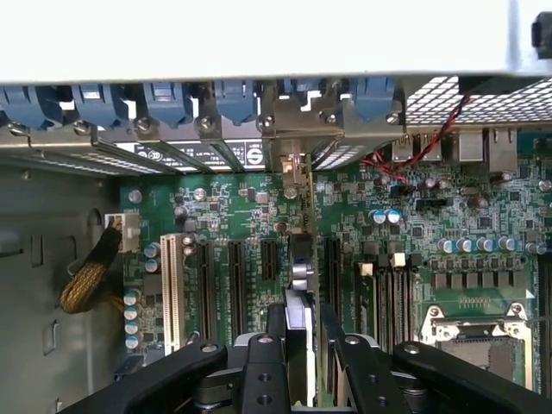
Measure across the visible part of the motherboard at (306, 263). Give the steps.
True size ≈ 27.5 cm
Edges: (124, 263), (542, 263)
Size in pixels = 542 - 124 = 418 px
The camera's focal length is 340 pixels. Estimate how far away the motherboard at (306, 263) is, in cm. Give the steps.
Distance = focal length · true size / size in pixels = 340 · 27.5 / 418 = 22.4 cm
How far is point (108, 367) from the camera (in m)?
0.21
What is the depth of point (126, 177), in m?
0.22
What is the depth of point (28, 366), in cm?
14.4
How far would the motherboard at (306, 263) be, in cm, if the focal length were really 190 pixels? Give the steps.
Distance = focal length · true size / size in pixels = 190 · 27.5 / 418 = 12.5 cm
